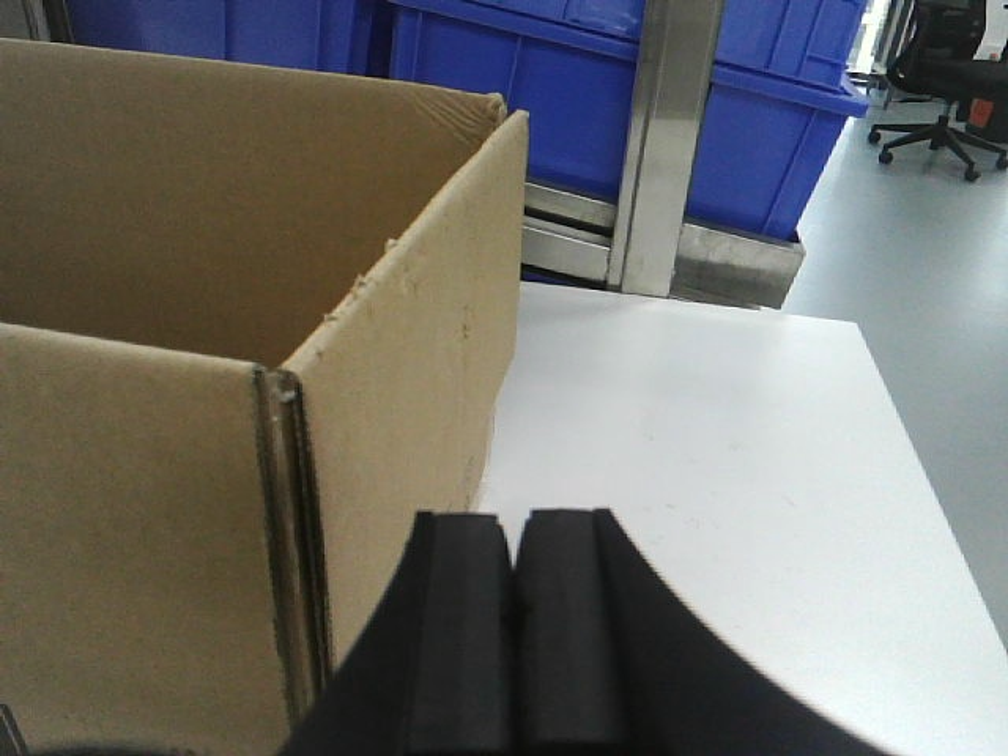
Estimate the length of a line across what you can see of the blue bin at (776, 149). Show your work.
Real size ≈ 15.9 cm
Opposite edges: (760, 233), (791, 81)
Size in the image = √((791 − 760)² + (233 − 81)²) = 155 px
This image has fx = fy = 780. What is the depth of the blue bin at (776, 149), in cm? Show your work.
Distance from the camera = focal length × real size ÷ size in the image = 780 × 15.9 ÷ 155 = 80.0 cm
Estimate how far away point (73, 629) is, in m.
0.221
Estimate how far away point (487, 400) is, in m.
0.418
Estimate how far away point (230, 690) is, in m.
0.219
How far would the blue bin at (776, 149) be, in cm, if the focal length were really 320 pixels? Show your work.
Distance from the camera = focal length × real size ÷ size in the image = 320 × 15.9 ÷ 155 = 32.8 cm
